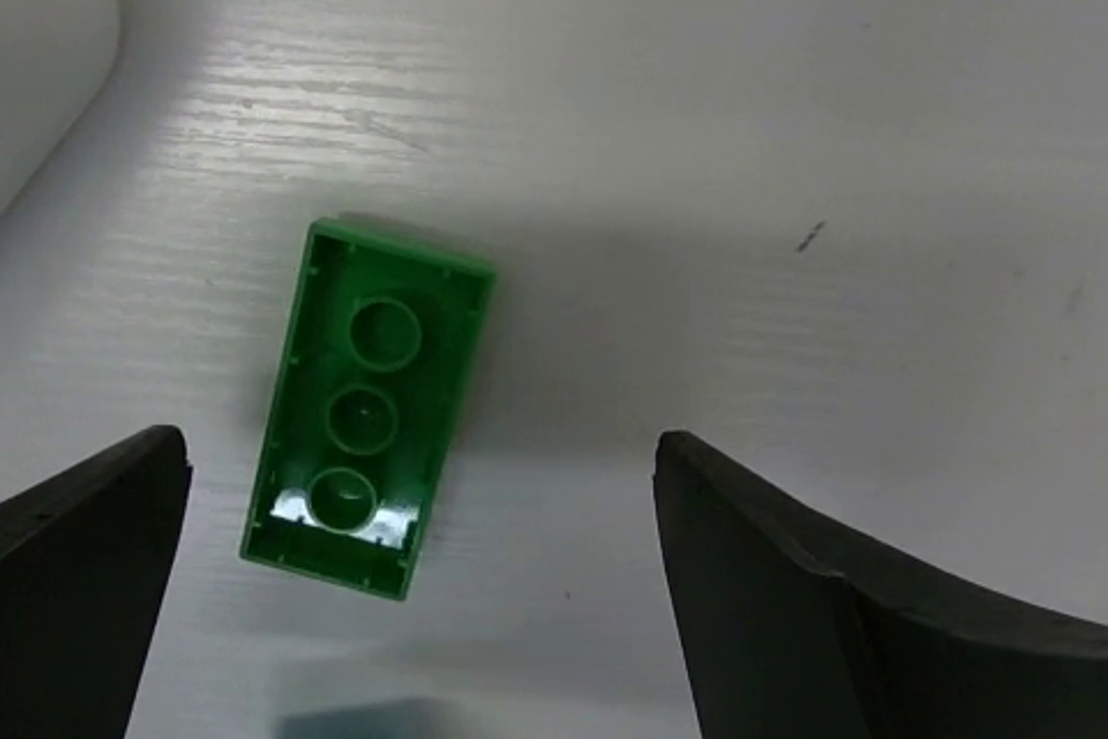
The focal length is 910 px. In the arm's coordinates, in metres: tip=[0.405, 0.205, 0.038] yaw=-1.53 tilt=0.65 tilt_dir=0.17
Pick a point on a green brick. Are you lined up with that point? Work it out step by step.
Green brick: at (368, 407)
Going straight down, the gripper lands at: (425, 429)
Offset right in the image ≈ -0.010 m
Offset up in the image ≈ 0.004 m
Image right, in the arm's axes = (cos(yaw), sin(yaw)) = (cos(-1.53), sin(-1.53)) = (0.041, -0.999)
Image up, in the arm's axes = (-sin(yaw), cos(yaw)) = (0.999, 0.041)
Move = offset right × image right + offset up × image up = -0.010 × (0.041, -0.999) + 0.004 × (0.999, 0.041) = (0.004, 0.010) m
Target = tip + move = (0.405, 0.205) + (0.004, 0.010) = (0.409, 0.215) m
Length of the move = √(0.004² + 0.010²) = 0.011 m
Lined up (within 0.02 m)? 0.011 < 0.02, so yes
